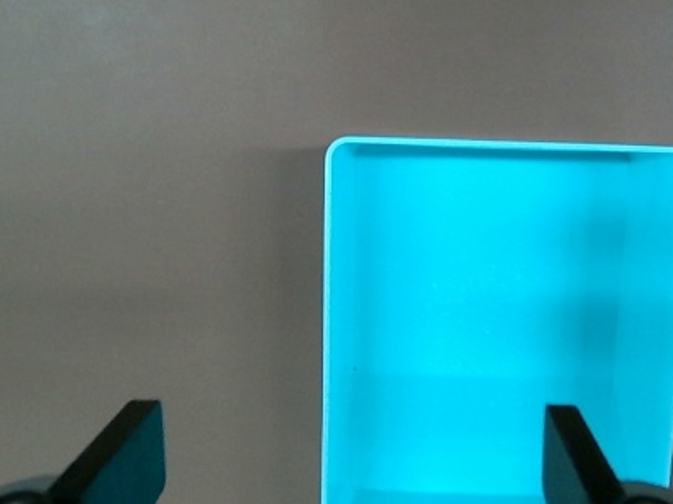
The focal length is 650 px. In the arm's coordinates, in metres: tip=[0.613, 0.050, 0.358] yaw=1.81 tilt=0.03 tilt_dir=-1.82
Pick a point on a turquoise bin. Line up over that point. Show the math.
Turquoise bin: at (508, 278)
Where the gripper would land: (395, 210)
Gap right in the picture ~ 0.091 m
Gap up in the picture ~ -0.057 m
Picture right, in the arm's axes = (cos(yaw), sin(yaw)) = (cos(1.81), sin(1.81)) = (-0.237, 0.972)
Picture up, in the arm's axes = (-sin(yaw), cos(yaw)) = (-0.972, -0.237)
Move = gap right * picture right + gap up * picture up = 0.091 * (-0.237, 0.972) + (-0.057) * (-0.972, -0.237) = (0.034, 0.102) m
New position = tip + move = (0.613, 0.050) + (0.034, 0.102) = (0.647, 0.152) m
Length of the move = sqrt(0.034**2 + 0.102**2) = 0.108 m
Lined up before moving (within 0.02 m)? 0.108 >= 0.02, so no
